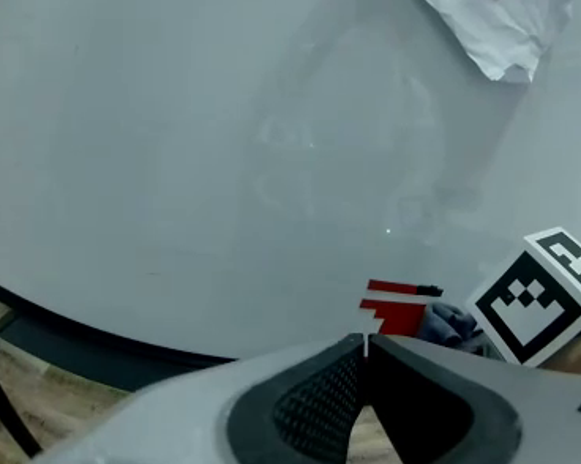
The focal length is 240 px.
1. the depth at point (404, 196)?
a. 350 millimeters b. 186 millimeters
b
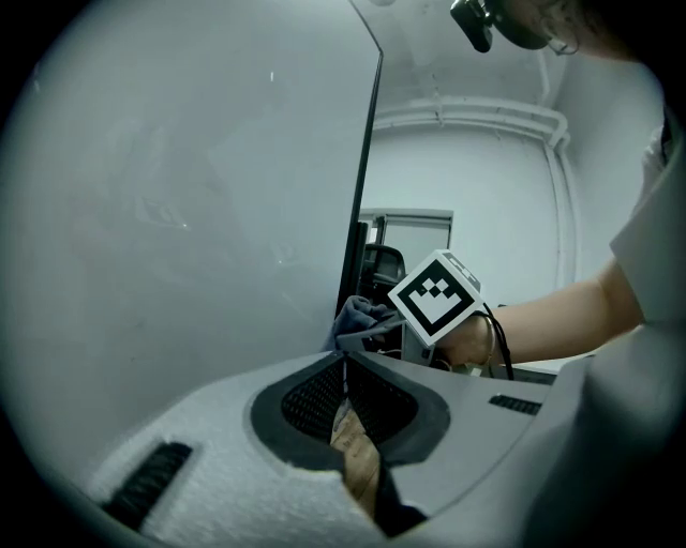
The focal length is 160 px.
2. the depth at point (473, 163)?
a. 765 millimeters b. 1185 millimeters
b
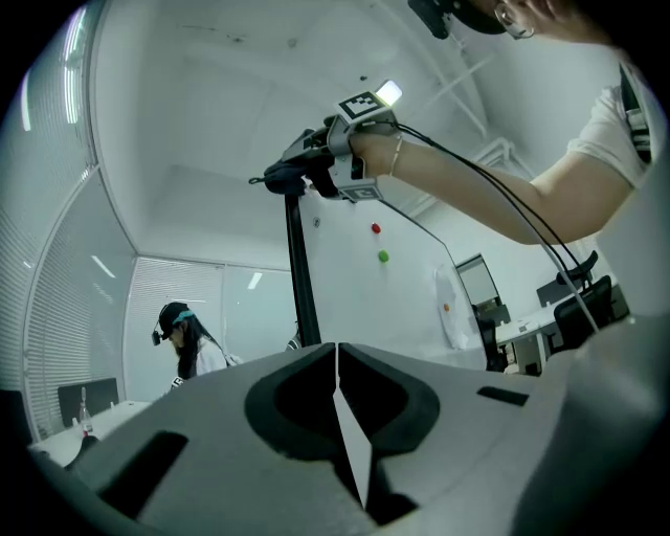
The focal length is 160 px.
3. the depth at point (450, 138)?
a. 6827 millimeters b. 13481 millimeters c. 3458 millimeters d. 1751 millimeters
d
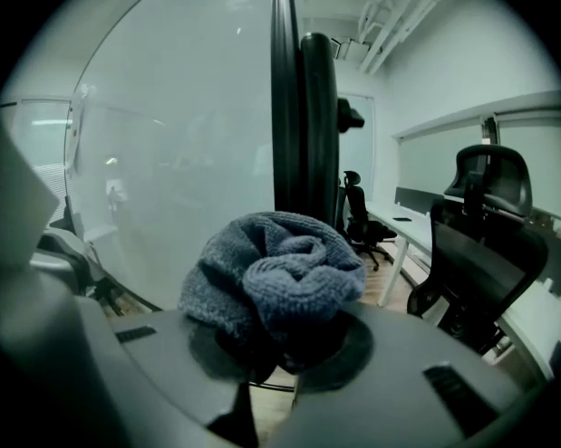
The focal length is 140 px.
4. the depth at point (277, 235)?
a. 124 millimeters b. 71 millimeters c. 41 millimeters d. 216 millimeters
b
